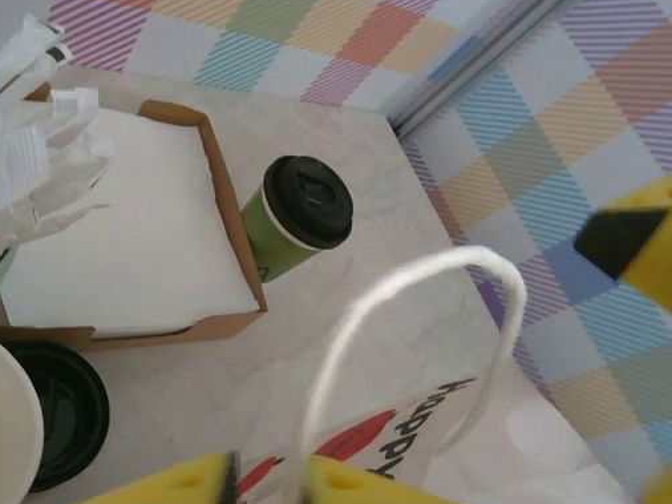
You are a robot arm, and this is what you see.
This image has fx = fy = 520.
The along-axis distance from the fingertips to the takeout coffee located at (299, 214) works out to 32.7 centimetres.
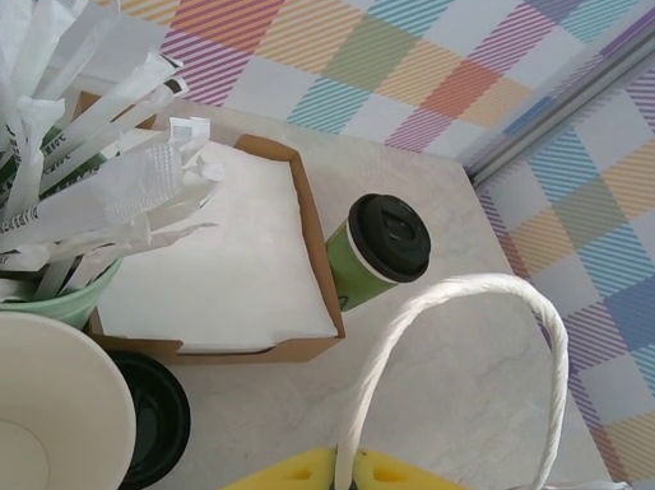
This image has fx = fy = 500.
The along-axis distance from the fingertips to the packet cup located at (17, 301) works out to 10.9 centimetres.
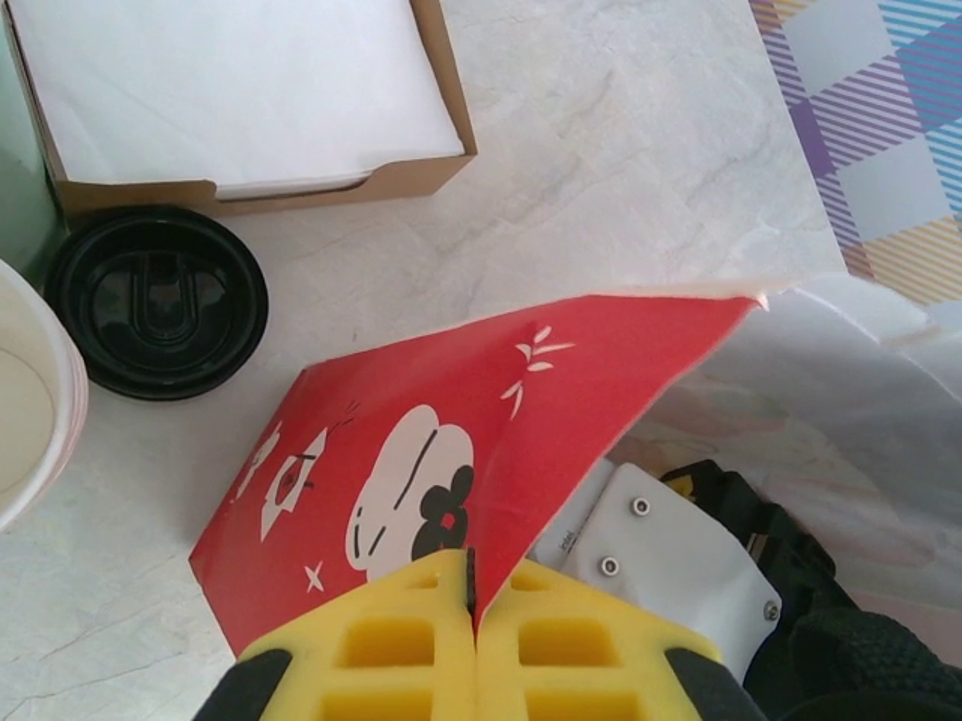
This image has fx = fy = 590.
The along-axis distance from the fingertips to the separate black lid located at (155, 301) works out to 19.5 centimetres.
